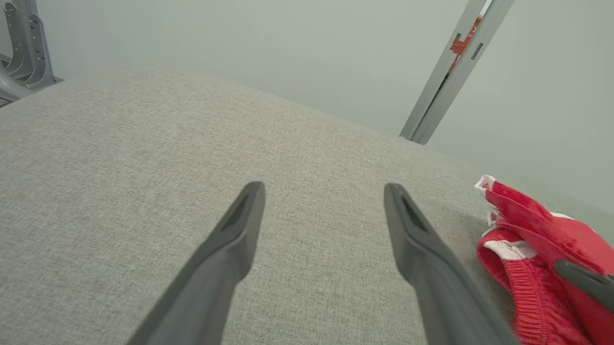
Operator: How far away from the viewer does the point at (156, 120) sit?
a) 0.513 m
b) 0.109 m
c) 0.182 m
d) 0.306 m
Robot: d) 0.306 m
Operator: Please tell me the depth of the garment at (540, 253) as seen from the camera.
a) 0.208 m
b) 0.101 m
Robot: a) 0.208 m
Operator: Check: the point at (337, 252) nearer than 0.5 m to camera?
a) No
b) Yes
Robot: b) Yes
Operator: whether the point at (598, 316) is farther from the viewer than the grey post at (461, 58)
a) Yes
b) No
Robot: b) No
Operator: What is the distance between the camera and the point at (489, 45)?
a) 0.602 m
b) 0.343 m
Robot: a) 0.602 m
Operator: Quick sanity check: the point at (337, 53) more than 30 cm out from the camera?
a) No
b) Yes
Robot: b) Yes
